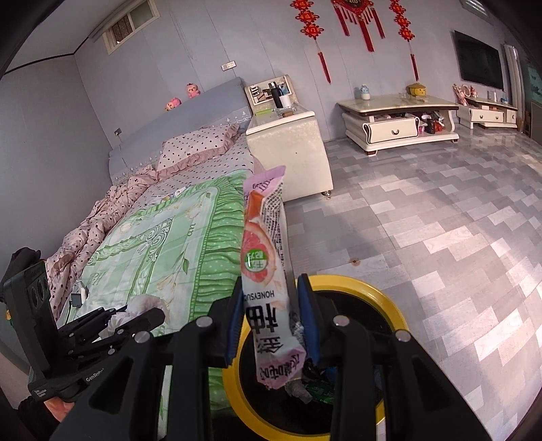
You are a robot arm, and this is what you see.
The grey headboard: less than 1.1 m from camera?
nope
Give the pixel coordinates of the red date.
I'd need a view that shows the red date, and this one doesn't.
Which of the surface at <119, 93> and the surface at <355, 262> is at the greater distance from the camera? Answer in a sentence.
The surface at <119, 93> sits farther back.
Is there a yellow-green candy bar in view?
nope
